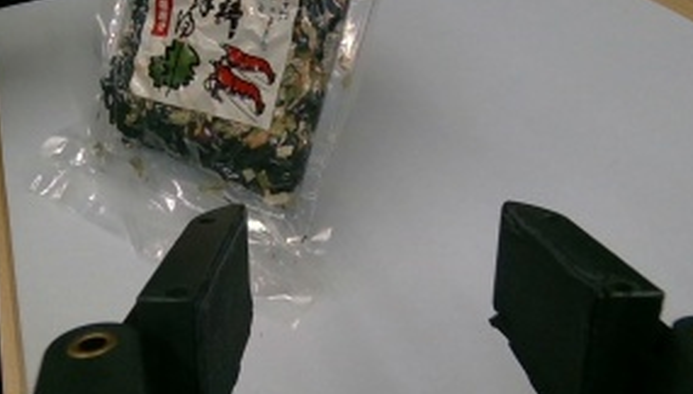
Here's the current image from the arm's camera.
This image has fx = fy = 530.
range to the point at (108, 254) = 26.8 cm
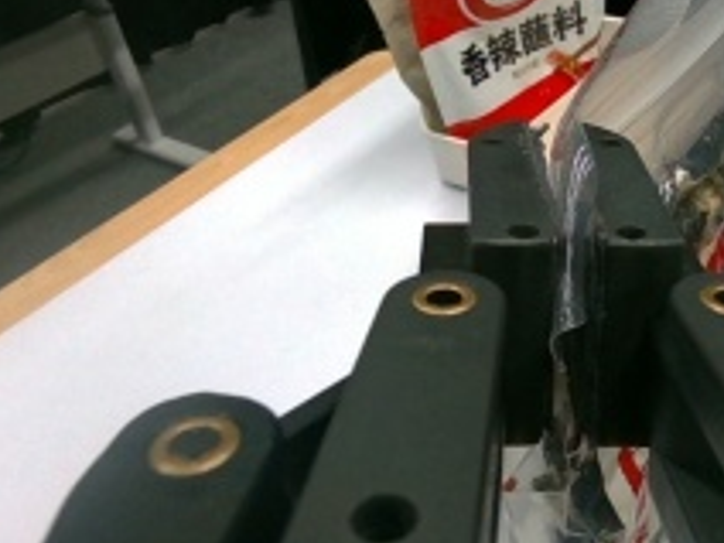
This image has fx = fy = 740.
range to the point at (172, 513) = 5.6 cm
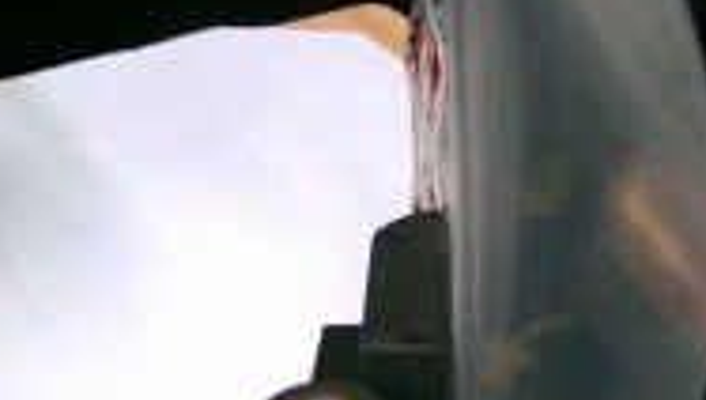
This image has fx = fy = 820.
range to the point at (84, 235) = 51.4 cm
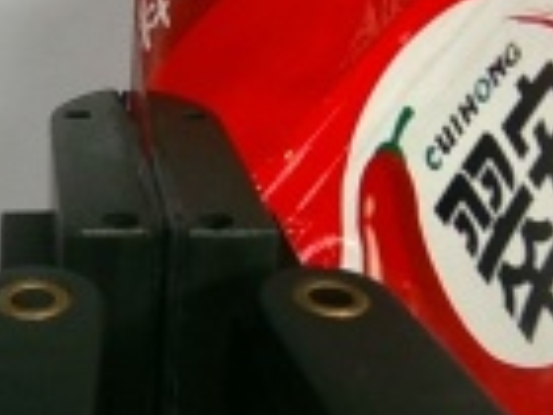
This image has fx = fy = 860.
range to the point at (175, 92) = 11.2 cm
